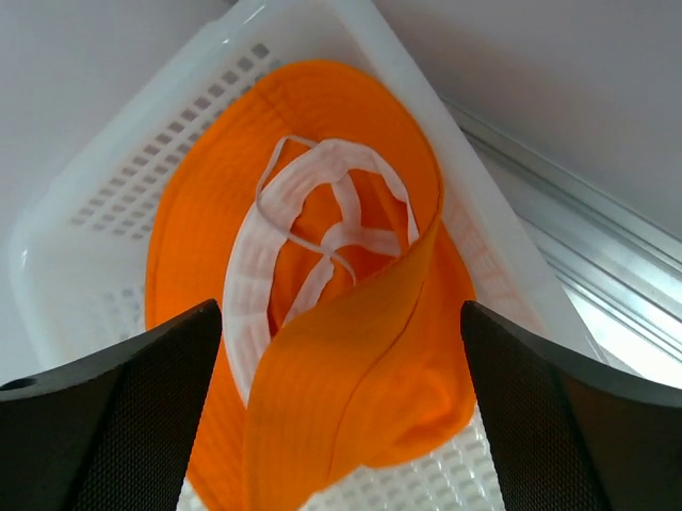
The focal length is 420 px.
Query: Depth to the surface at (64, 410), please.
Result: 67 mm
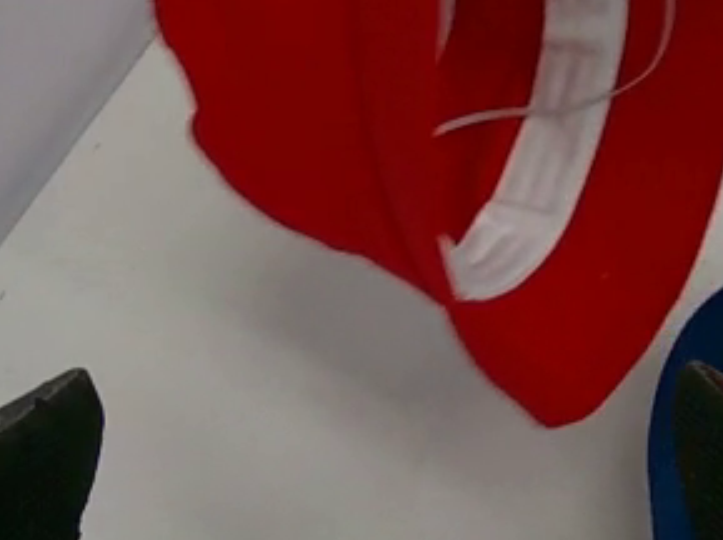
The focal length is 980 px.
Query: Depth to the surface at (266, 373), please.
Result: 550 mm
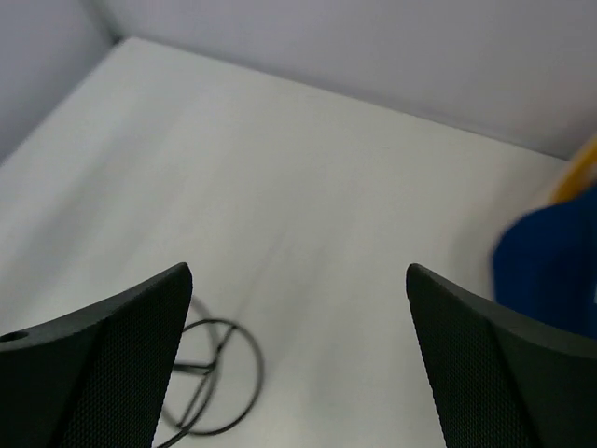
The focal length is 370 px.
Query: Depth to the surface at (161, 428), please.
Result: 456 mm
